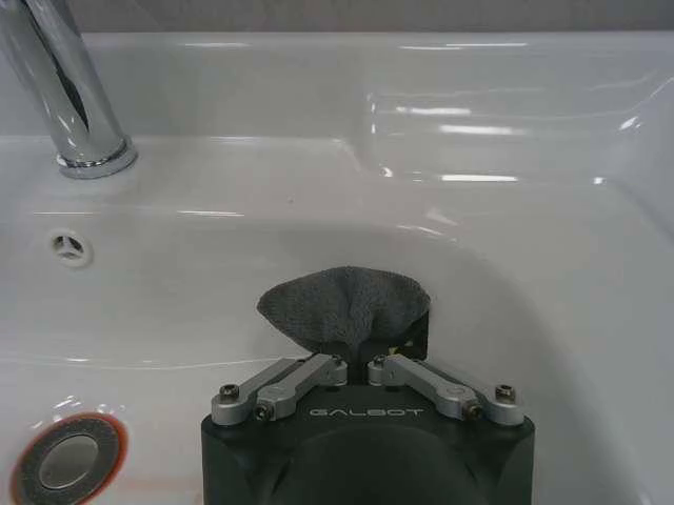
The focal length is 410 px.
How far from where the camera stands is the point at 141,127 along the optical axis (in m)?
0.316

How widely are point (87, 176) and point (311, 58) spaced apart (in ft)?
0.562

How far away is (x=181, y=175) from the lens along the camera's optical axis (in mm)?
283

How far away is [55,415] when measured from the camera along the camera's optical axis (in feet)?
0.944

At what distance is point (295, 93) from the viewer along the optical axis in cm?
29.5

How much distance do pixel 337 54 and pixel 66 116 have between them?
0.584 ft

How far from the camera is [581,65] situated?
27.1cm

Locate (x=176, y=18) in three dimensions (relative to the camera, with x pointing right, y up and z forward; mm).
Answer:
(-108, 168, 289)

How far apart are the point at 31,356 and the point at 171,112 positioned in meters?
0.207

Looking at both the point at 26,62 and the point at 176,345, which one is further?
the point at 176,345

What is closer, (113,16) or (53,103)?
(53,103)

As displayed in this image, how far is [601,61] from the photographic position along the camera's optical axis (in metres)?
0.269

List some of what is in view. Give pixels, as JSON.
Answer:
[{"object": "small dark grey towel", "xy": [342, 307]}]

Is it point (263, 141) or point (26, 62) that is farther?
point (263, 141)

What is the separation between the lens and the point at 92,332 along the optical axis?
11.57 inches

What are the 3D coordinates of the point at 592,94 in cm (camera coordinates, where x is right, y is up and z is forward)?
(18.0, 11.0, 27.7)

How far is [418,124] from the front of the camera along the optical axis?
294 millimetres
